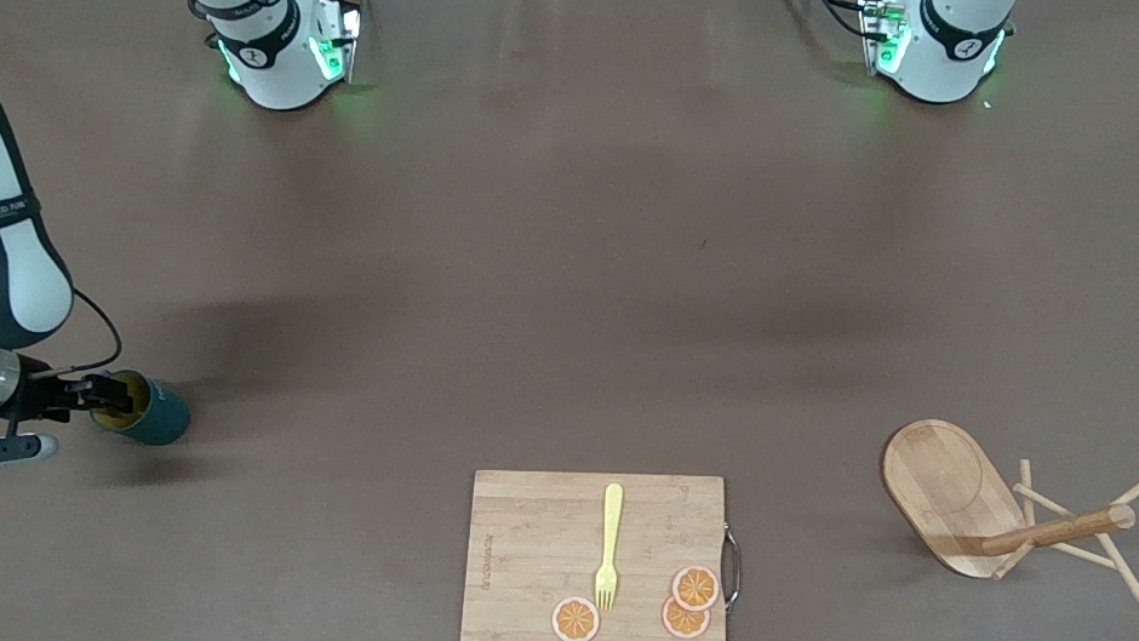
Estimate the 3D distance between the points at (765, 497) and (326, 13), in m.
1.049
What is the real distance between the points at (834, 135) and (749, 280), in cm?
29.3
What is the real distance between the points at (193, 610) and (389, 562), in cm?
25.3
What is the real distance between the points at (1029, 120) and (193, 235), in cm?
131.1
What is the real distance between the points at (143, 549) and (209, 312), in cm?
34.3
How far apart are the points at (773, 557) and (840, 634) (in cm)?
12.0
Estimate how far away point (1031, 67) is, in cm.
129.6
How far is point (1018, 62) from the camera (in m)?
1.295
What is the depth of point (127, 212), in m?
1.226
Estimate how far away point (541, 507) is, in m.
1.045
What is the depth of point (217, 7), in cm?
109.7
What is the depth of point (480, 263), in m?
1.189
